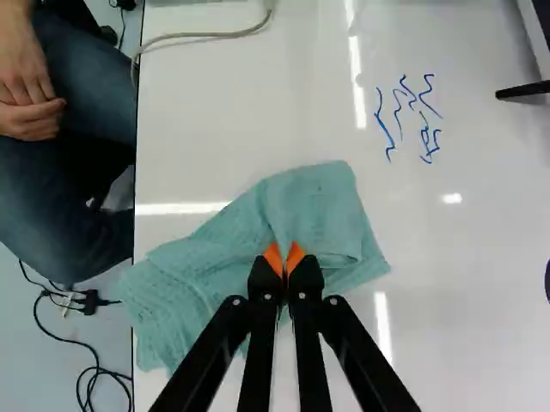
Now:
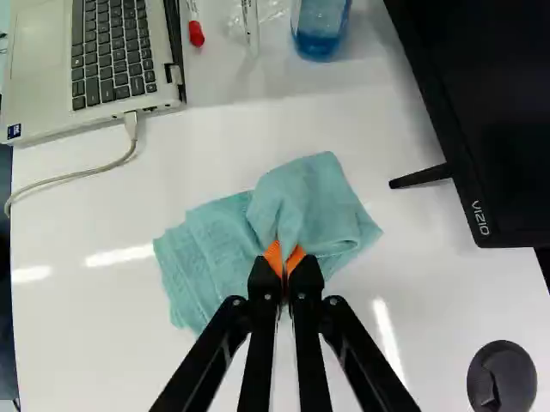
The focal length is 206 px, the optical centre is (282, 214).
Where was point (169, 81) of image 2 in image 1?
out of view
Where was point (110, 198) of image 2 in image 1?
[240, 61]
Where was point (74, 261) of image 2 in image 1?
[204, 110]
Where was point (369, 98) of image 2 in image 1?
[481, 20]
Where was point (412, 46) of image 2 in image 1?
out of view
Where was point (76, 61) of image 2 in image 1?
out of view
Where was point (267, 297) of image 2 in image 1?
on the gripper
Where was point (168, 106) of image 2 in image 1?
out of view
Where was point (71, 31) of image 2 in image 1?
out of view
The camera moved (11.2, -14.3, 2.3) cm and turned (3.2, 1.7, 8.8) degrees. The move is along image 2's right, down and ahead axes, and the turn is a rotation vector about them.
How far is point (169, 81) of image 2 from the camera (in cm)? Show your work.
Same point in image 1: out of view, so can't triangulate
Estimated depth ≈ 24.7 cm
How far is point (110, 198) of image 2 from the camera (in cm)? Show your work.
Same point in image 1: (240, 61)
Lens distortion: small
Without the rotation = (240, 61) rotated by (-3.2, -1.7, -8.8) degrees = (214, 85)
Disparity in y = 85 − 198 = -113 px
Pixels from centre = 85 − 214 = -129 px
Depth = (focal length × move down − pixels from centre × move ahead) / disparity = (206 × (-14.3) − (-129) × 2.3) / (-113) = (-2945.8 − (-296.7)) / (-113) = -2649.1 / (-113) = 23.4 cm
